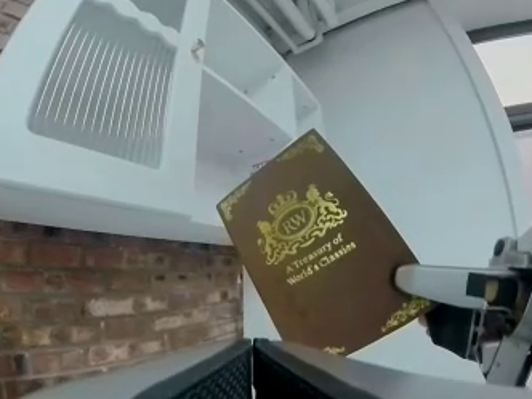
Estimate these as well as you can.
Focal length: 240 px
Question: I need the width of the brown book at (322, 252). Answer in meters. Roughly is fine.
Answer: approximately 0.15 m

